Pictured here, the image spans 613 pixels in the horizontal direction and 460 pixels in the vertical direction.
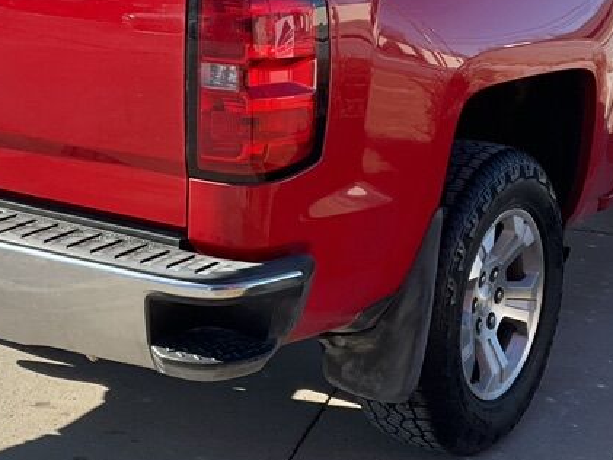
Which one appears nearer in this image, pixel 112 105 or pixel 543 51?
pixel 112 105

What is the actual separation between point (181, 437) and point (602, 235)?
286 centimetres

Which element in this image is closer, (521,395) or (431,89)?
(431,89)

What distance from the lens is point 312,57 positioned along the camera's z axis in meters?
2.82

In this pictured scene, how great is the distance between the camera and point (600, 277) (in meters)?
5.53

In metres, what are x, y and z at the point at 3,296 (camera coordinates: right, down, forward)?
(-0.71, 0.16, 3.01)

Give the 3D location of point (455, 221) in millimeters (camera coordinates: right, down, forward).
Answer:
(398, -23, 3438)

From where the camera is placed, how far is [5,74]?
3.09 meters

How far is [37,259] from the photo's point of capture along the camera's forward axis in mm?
2926

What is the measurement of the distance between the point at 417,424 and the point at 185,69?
1399 millimetres

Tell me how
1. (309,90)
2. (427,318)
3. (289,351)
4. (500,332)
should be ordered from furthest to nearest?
(289,351) > (500,332) > (427,318) > (309,90)

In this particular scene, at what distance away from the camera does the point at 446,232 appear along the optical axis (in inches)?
135

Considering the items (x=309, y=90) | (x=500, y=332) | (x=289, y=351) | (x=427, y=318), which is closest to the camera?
(x=309, y=90)

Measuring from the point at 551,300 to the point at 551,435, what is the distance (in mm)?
422

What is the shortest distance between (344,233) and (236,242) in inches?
12.2

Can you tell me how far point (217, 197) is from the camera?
2.85m

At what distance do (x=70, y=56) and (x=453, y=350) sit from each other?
52.7 inches

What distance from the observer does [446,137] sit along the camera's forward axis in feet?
10.9

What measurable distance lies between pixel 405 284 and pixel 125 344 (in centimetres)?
81

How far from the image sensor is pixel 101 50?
2908 millimetres

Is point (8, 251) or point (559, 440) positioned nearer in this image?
point (8, 251)

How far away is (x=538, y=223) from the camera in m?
3.90

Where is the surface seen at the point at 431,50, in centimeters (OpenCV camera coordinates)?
(31, -45, 318)
